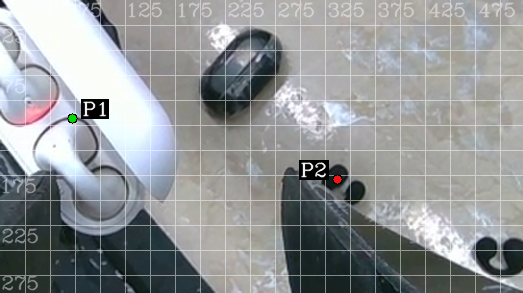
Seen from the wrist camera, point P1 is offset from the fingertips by 2.4 cm to the left.
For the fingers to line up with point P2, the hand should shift 10.4 cm to the right.
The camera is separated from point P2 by 38.4 cm.
